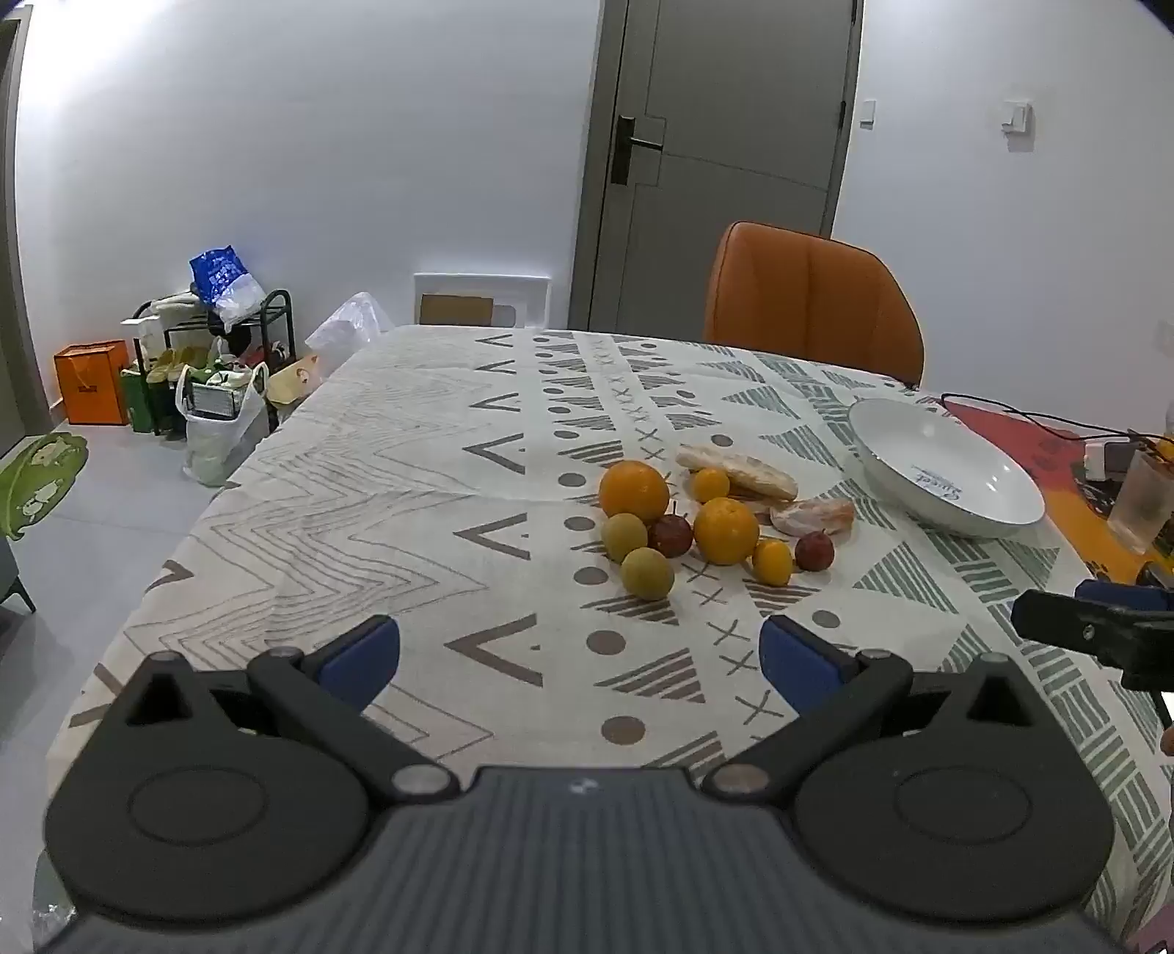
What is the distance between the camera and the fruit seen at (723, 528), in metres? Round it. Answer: Roughly 0.29 m from the viewpoint.
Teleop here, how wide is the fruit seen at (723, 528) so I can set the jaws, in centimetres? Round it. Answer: My estimate is 4 cm.
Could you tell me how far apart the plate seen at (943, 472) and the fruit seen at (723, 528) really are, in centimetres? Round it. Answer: About 30 cm, straight-line.
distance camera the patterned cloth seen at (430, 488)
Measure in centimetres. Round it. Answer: Approximately 33 cm.
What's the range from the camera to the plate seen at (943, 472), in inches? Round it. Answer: Depth: 17 in.
